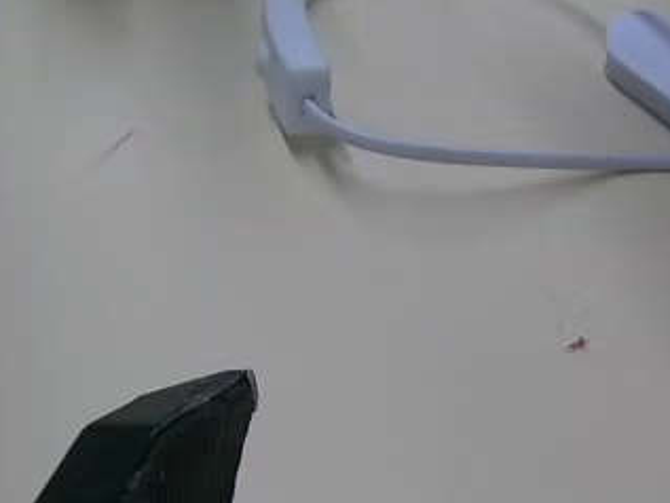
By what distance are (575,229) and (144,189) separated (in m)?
0.133

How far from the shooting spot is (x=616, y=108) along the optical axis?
0.977 feet

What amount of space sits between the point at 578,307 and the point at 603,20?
152mm

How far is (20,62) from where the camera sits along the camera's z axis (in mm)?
304

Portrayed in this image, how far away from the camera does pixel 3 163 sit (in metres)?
0.272

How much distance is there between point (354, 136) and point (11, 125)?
108 millimetres

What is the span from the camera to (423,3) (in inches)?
13.22

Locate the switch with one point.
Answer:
[292,49]

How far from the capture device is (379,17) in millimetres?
328

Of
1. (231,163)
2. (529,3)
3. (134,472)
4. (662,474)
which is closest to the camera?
(134,472)

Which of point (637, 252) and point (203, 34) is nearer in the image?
point (637, 252)

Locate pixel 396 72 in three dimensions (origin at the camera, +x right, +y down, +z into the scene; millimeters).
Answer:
(23, -64, 306)

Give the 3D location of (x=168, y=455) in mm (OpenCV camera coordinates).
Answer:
(-15, 19, 77)

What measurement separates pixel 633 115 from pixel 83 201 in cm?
18.8

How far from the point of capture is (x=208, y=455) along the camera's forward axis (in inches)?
3.47

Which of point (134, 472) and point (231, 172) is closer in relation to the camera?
point (134, 472)

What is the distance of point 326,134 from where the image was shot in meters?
0.266

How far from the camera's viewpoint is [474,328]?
232mm
